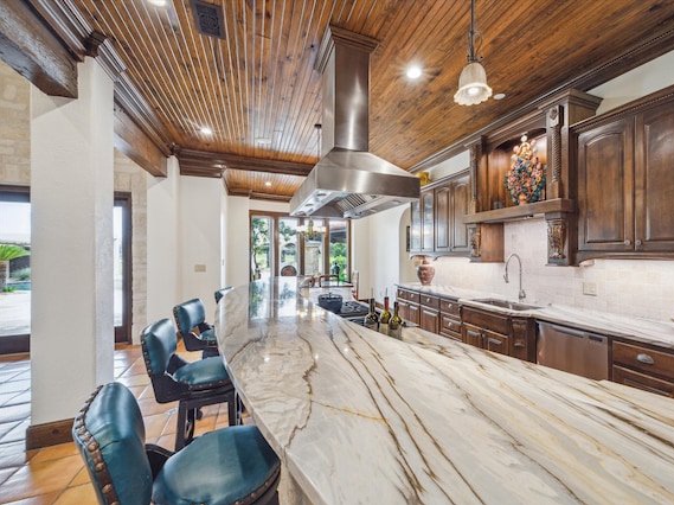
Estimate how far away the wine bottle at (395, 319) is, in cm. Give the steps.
Opposite edges: (397, 301), (391, 336)
Physical span ≈ 21.6 cm
Span in pixels = sqrt((397 - 391)^2 + (336 - 301)^2) = 36 px
Focal length ≈ 310 px
Depth = focal length * physical span / span in pixels = 310 * 21.6 / 36 = 186.0 cm
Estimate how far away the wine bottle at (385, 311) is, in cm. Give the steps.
Opposite edges: (388, 295), (383, 323)
Physical span ≈ 18.4 cm
Span in pixels = sqrt((388 - 383)^2 + (323 - 295)^2) = 28 px
Depth = focal length * physical span / span in pixels = 310 * 18.4 / 28 = 203.7 cm
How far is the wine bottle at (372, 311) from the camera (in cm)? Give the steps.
Opposite edges: (373, 297), (370, 328)
Physical span ≈ 21.4 cm
Span in pixels = sqrt((373 - 370)^2 + (328 - 297)^2) = 31 px
Depth = focal length * physical span / span in pixels = 310 * 21.4 / 31 = 214.0 cm
